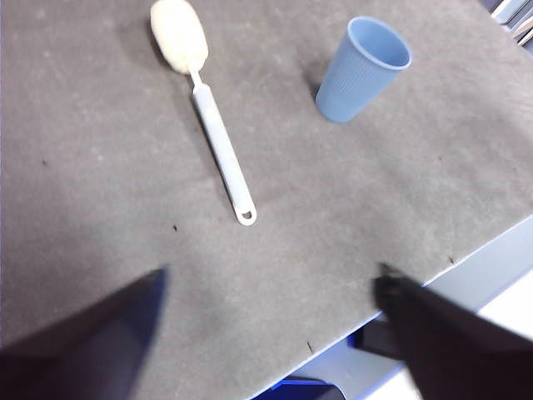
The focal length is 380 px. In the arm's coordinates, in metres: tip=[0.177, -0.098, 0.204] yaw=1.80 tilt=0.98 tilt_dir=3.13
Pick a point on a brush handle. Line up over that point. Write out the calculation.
Brush handle: at (204, 100)
Spot straight below the gripper: (184, 381)
Error right in the picture: about -0.015 m (measured in the arm's xy plane; from this camera angle, the point appears right of the landing spot)
Error up in the picture: about 0.264 m
Picture right, in the arm's axes = (cos(yaw), sin(yaw)) = (cos(1.80), sin(1.80)) = (-0.227, 0.974)
Picture up, in the arm's axes = (-sin(yaw), cos(yaw)) = (-0.974, -0.227)
Move = error right * picture right + error up * picture up = -0.015 * (-0.227, 0.974) + 0.264 * (-0.974, -0.227) = (-0.254, -0.075) m
Target = tip + move = (0.177, -0.098) + (-0.254, -0.075) = (-0.077, -0.173) m
Distance to move = sqrt((-0.254)^2 + (-0.075)^2) = 0.265 m
Lined up to begin with (within 0.02 m)? 0.265 >= 0.02, so no
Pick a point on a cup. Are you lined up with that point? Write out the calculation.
Cup: at (352, 78)
Spot straight below the gripper: (184, 381)
Error right in the picture: about 0.142 m
Error up in the picture: about 0.311 m
Picture right, in the arm's axes = (cos(yaw), sin(yaw)) = (cos(1.80), sin(1.80)) = (-0.227, 0.974)
Picture up, in the arm's axes = (-sin(yaw), cos(yaw)) = (-0.974, -0.227)
Move = error right * picture right + error up * picture up = 0.142 * (-0.227, 0.974) + 0.311 * (-0.974, -0.227) = (-0.335, 0.068) m
Target = tip + move = (0.177, -0.098) + (-0.335, 0.068) = (-0.158, -0.030) m
Distance to move = sqrt((-0.335)^2 + 0.068^2) = 0.342 m
Lined up (within 0.02 m)? 0.342 >= 0.02, so no
